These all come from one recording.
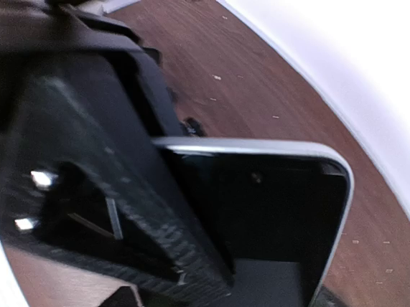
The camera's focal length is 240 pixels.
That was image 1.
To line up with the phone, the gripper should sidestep right.
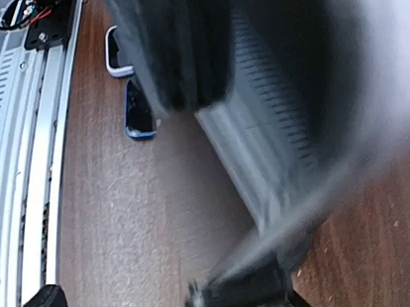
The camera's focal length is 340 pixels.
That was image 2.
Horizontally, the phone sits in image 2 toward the left.
